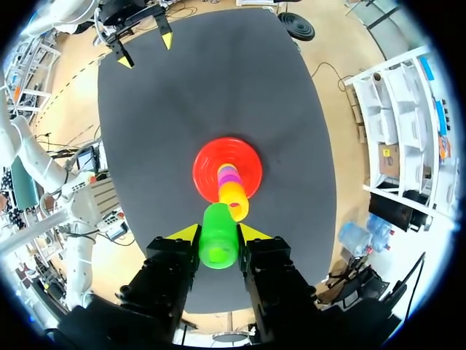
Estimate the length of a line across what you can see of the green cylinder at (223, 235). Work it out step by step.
Real size ≈ 2.6 cm
Endpoints: (200, 235), (237, 235)
Apparent size = 237 − 200 = 37 px
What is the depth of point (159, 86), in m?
0.358
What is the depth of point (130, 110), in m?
0.367
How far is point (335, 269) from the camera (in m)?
1.341
